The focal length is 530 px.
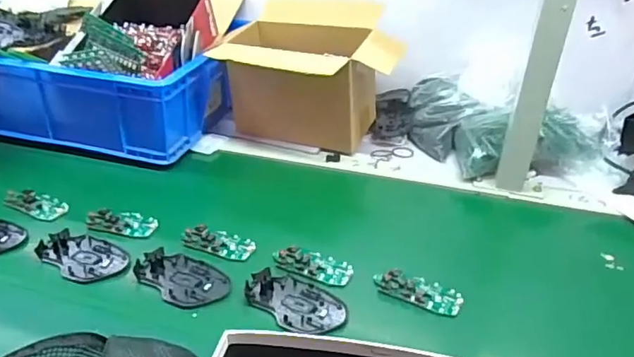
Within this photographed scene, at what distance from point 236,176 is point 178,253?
30.3 centimetres

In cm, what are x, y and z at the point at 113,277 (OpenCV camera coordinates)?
(-23.9, 11.6, 61.0)

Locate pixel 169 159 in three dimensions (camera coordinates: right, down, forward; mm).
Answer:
(-232, -30, 825)

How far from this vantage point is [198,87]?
2.892 feet

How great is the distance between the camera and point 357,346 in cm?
43.4

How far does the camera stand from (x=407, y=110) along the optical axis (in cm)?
97.9

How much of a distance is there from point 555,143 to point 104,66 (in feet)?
2.243

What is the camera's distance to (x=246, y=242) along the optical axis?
67.4 centimetres

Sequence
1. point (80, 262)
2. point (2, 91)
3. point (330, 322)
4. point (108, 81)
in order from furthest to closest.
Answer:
1. point (2, 91)
2. point (108, 81)
3. point (80, 262)
4. point (330, 322)

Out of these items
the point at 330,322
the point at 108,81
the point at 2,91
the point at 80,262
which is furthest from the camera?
the point at 2,91

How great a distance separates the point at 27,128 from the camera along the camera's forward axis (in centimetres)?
96.9

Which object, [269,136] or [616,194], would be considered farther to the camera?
[269,136]

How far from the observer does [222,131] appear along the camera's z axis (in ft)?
3.186

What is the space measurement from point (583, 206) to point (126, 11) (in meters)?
0.839

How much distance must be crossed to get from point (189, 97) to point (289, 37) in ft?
0.771

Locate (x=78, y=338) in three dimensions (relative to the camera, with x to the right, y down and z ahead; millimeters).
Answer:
(-200, 134, 434)

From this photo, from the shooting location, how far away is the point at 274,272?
625 mm

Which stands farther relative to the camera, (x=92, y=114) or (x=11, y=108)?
(x=11, y=108)

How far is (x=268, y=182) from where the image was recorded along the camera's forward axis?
0.932 metres

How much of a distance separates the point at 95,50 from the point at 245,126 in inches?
10.97

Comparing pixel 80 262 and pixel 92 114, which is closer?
pixel 80 262

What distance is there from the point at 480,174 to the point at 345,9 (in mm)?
361

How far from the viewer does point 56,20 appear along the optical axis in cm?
100.7
